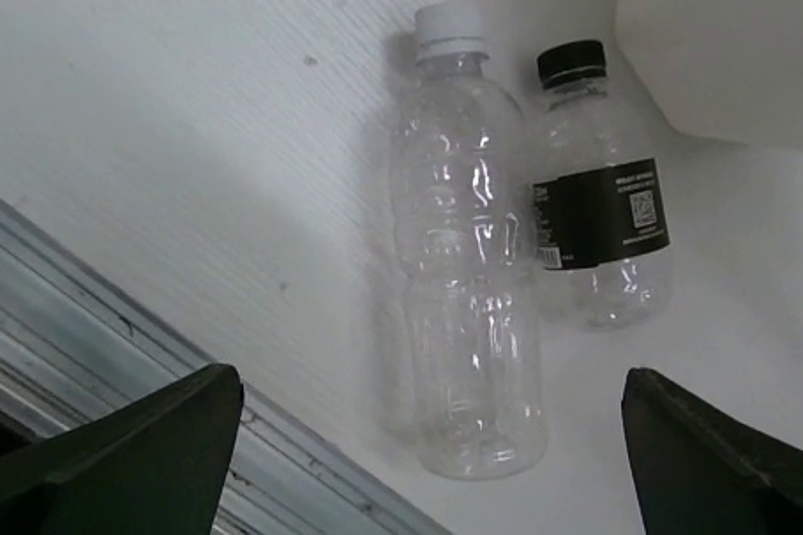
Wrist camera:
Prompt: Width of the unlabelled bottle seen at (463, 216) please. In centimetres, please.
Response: 6.3 cm

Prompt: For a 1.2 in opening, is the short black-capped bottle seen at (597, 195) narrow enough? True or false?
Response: false

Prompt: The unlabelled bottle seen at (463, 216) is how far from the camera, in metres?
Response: 0.308 m

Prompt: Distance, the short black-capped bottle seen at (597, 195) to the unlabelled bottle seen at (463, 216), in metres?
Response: 0.061 m

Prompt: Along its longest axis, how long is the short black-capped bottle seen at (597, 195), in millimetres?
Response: 134 mm

